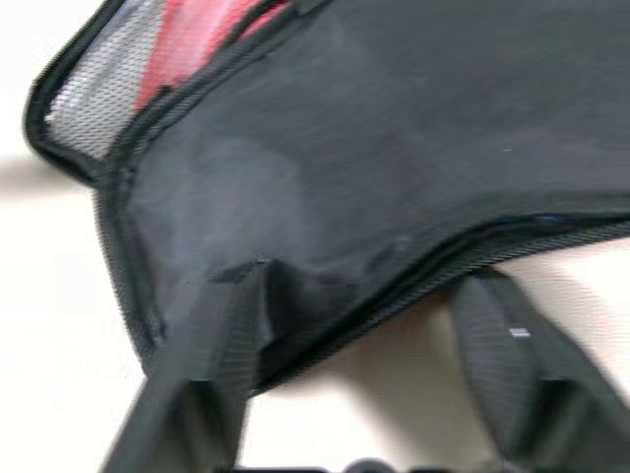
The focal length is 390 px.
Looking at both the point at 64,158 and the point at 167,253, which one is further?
the point at 64,158

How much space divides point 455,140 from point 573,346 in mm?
56

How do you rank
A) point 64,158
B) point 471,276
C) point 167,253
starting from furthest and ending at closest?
point 64,158 > point 167,253 > point 471,276

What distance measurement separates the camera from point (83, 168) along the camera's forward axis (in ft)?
0.62

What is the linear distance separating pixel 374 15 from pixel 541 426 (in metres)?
0.12

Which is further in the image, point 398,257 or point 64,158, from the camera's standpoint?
point 64,158

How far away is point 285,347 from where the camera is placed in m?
0.09

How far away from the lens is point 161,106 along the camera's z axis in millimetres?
134

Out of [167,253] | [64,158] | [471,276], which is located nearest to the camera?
[471,276]

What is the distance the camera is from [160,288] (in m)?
0.11

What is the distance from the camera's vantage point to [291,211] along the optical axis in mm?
107

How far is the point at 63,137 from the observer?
196 millimetres

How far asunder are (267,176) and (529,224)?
0.07 m

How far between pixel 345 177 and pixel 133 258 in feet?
0.22

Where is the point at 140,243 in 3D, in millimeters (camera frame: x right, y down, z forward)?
(-52, 2, 119)

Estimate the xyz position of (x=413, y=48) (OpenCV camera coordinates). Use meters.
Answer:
(0.031, -0.056, 0.116)

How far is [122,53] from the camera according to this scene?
0.20 meters

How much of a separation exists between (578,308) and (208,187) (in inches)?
4.21

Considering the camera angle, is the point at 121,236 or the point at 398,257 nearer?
the point at 398,257

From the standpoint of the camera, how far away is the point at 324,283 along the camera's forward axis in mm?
95

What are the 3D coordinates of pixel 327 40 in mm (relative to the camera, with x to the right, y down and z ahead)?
(6, -64, 126)

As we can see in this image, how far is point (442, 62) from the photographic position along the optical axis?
0.11m

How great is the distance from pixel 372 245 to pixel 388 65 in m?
0.06
